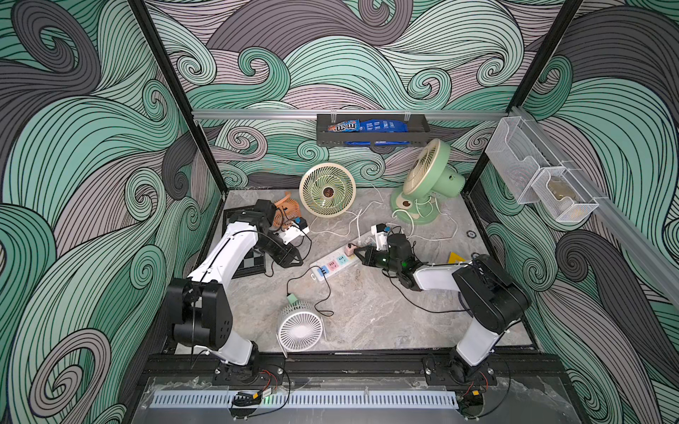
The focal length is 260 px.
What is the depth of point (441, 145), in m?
0.912
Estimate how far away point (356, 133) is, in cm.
94.1
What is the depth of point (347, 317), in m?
0.853
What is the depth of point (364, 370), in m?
0.760
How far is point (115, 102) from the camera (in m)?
0.660
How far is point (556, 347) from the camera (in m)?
0.780
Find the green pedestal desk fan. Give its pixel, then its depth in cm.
(431, 176), 87.1 cm
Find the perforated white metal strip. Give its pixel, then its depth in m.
(448, 399), 0.710 m
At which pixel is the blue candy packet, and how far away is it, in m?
(366, 126), 0.943 m
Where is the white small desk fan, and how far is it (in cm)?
(301, 329), 73.4 cm
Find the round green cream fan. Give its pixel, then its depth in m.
(326, 189), 1.034 m
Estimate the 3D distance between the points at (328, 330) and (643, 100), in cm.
97.3
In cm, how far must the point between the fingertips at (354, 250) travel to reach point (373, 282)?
13.7
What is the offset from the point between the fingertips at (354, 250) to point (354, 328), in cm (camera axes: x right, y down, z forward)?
-0.6, 23.7, -9.2
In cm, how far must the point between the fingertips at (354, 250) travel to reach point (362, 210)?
26.5
